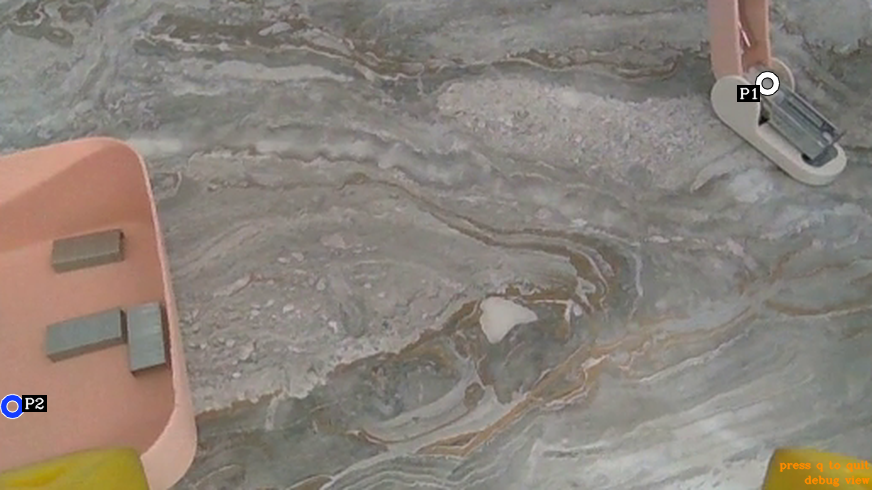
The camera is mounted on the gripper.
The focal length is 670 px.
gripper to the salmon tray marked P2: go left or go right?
Left.
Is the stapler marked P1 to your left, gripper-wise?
No.
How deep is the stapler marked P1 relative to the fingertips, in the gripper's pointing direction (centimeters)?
About 24.0 centimetres.
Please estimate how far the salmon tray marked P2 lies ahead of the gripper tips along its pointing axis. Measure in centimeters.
About 11.1 centimetres.
